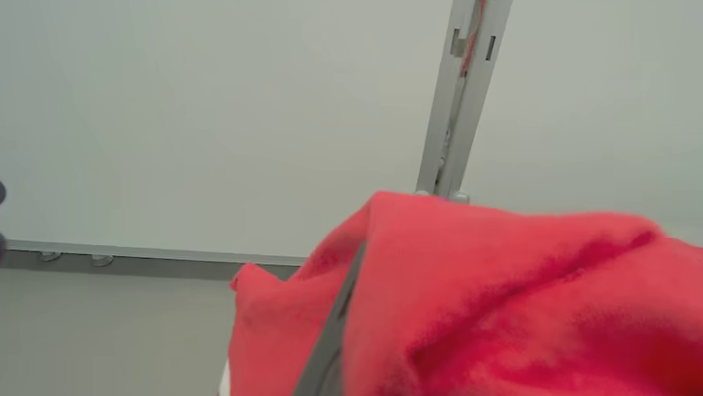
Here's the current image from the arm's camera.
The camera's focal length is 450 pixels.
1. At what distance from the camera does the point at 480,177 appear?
77.9 cm
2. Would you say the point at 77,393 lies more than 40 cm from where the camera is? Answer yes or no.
Yes
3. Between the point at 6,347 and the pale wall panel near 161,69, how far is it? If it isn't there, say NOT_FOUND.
48.1 cm
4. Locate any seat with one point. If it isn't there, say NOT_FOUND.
NOT_FOUND
